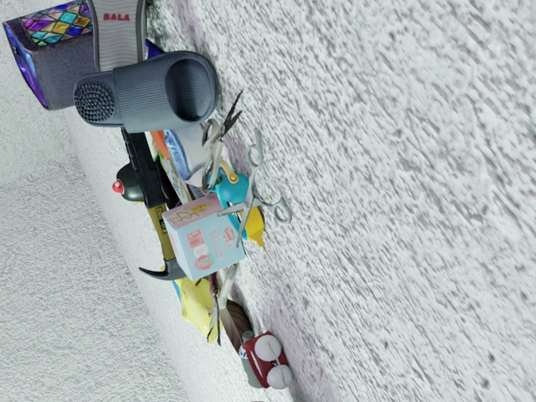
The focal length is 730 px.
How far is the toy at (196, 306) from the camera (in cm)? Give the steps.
Edge pixels: (190, 280), (209, 343)
Real size across the view ≈ 13.4 cm
Apparent size = sqrt((209 - 190)^2 + (343 - 280)^2) = 66 px
Distance from the camera = focal length * real size / apparent size = 730 * 13.4 / 66 = 148.2 cm
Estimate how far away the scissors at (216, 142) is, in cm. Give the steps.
Edge pixels: (241, 89), (204, 190)
Real size across the view ≈ 13.2 cm
Apparent size = sqrt((241 - 204)^2 + (190 - 89)^2) = 108 px
Distance from the camera = focal length * real size / apparent size = 730 * 13.2 / 108 = 89.2 cm
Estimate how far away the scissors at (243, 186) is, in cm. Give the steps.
Edge pixels: (219, 133), (263, 245)
Real size across the view ≈ 14.4 cm
Apparent size = sqrt((263 - 219)^2 + (245 - 133)^2) = 120 px
Distance from the camera = focal length * real size / apparent size = 730 * 14.4 / 120 = 87.6 cm
